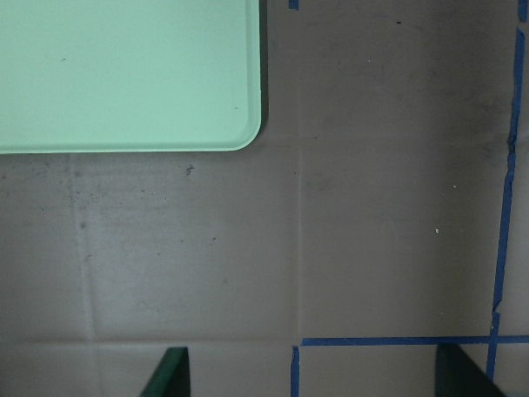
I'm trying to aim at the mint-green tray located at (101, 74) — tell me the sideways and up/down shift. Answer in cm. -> To face the mint-green tray head-on, the hand should translate 20.1 cm to the left and 17.5 cm up.
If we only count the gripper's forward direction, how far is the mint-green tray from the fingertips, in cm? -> In the pointing direction, the distance still to close between the jaws and the mint-green tray is 28.0 cm.
